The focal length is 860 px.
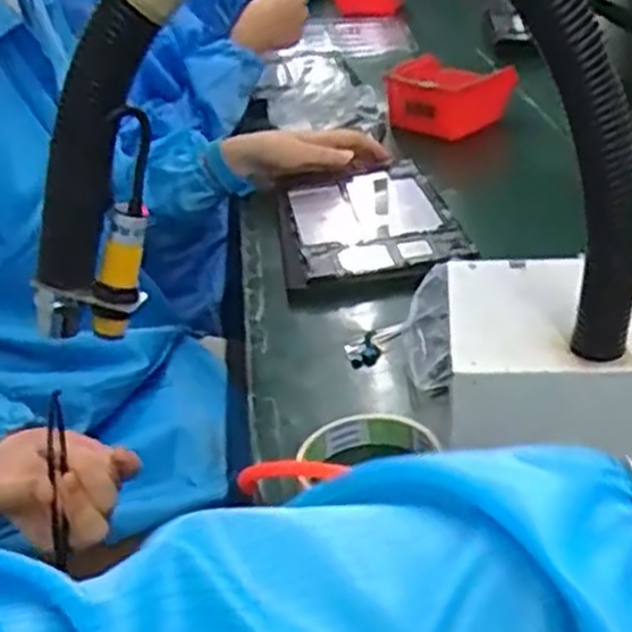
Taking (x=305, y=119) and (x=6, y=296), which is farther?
(x=305, y=119)

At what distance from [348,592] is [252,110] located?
3.027 feet

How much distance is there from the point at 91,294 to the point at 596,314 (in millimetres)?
249

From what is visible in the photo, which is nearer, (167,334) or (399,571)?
(399,571)

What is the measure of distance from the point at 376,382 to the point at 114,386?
0.283m

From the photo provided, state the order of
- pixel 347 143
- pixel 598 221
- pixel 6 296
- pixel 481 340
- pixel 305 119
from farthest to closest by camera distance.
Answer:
pixel 305 119 → pixel 347 143 → pixel 6 296 → pixel 481 340 → pixel 598 221

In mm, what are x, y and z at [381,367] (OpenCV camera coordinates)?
(48, 37, 626)

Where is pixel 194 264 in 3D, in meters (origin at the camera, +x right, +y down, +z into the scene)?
(-0.158, -0.067, 1.163)

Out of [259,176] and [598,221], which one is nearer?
[598,221]

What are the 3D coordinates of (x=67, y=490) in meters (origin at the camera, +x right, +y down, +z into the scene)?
(-0.134, 0.095, 0.484)

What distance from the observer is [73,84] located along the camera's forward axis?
1.320 feet

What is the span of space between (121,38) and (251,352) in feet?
1.071

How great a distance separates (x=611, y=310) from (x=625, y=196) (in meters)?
0.061

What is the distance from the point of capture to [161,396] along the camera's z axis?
852 millimetres

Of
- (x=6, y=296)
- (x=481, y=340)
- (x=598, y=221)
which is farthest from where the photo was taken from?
(x=6, y=296)

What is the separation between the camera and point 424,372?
592mm

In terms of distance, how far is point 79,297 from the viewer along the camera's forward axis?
0.441m

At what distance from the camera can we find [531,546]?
0.261 m

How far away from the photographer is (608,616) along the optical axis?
24.2cm

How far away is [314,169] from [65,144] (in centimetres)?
48.2

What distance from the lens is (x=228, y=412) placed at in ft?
3.026

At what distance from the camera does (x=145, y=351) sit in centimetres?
84.2

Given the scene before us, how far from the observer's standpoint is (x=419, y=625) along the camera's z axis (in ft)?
0.863
